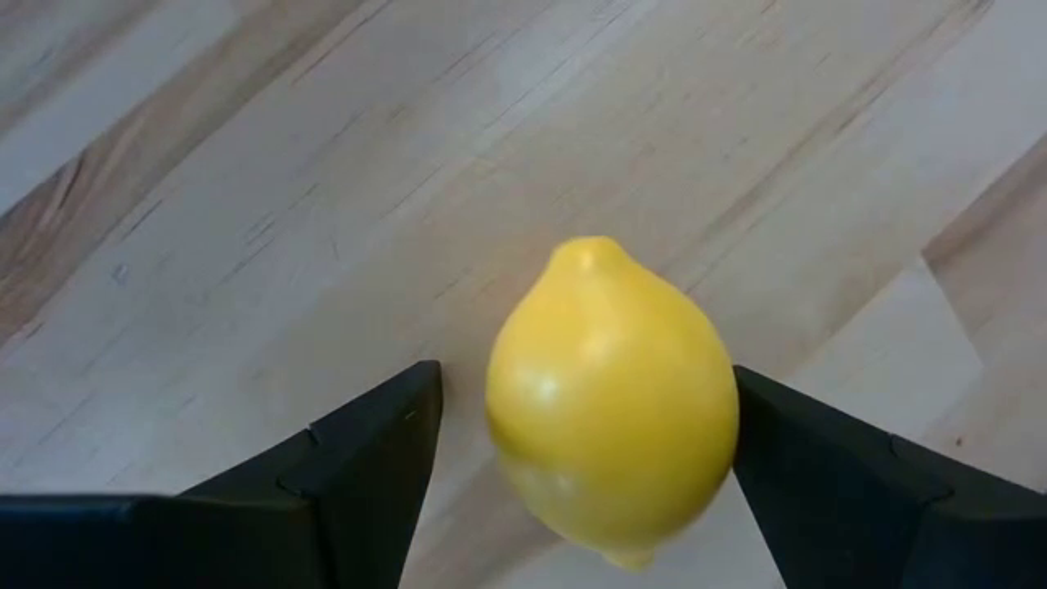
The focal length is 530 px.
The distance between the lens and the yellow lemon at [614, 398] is 76 mm.
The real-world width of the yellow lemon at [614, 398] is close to 43 mm.
